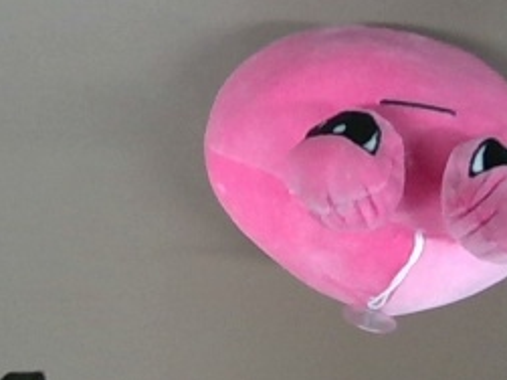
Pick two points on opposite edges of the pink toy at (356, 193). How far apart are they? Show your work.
Physical size ≈ 14.6 cm
Edge pixels: (289, 272), (473, 57)
Size in pixels = √((473 - 289)² + (272 - 57)²) = 283 px
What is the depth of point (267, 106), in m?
0.382
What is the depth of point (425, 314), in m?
0.531
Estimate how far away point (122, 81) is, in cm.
48.9
